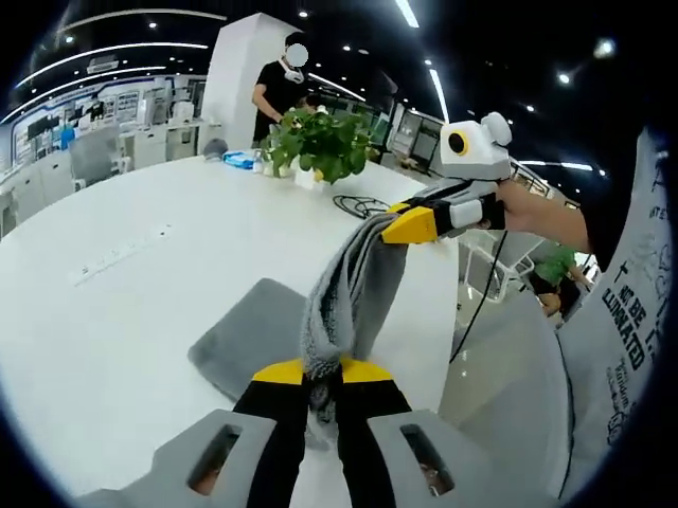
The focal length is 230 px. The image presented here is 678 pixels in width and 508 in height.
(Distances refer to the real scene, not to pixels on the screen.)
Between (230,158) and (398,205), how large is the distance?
2.908ft

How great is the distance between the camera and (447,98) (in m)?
3.60

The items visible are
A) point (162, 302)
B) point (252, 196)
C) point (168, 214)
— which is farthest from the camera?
point (252, 196)

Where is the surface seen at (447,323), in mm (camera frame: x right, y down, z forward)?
(235, 131, 398)

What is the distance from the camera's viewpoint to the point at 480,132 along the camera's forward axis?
0.554ft

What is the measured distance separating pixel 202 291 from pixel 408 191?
1.19m

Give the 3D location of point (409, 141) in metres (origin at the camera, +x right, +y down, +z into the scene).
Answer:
(2.245, -3.368, 5.567)

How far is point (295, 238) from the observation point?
496 mm

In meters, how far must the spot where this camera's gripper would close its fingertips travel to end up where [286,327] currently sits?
0.20

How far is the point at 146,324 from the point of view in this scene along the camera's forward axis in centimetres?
22.6

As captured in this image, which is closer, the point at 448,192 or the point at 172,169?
the point at 448,192

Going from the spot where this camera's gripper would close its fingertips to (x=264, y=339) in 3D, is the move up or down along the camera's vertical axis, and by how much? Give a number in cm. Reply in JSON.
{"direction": "down", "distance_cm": 5.8}

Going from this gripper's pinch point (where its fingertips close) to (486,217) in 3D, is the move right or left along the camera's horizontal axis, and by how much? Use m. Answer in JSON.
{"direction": "right", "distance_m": 0.162}

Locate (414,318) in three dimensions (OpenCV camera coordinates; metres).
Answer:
(0.155, 0.111, 0.389)

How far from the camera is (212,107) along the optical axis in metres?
2.42

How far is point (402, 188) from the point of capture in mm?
1199

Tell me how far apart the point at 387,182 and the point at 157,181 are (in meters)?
1.15

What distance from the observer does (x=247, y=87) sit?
2222mm

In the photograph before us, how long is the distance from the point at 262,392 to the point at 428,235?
0.573 feet

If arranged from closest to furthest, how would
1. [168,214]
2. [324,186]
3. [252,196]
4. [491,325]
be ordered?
[491,325] < [168,214] < [252,196] < [324,186]

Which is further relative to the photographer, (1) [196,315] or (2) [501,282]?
(2) [501,282]

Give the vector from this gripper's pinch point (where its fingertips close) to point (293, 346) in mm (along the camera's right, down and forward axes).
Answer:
(-47, 68, 158)

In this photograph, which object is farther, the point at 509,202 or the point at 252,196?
the point at 252,196

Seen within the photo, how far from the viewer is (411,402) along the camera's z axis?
24.8cm

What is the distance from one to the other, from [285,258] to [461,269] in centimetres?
111.7

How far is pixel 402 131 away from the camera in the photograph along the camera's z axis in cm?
550.9

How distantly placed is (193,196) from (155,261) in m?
0.30
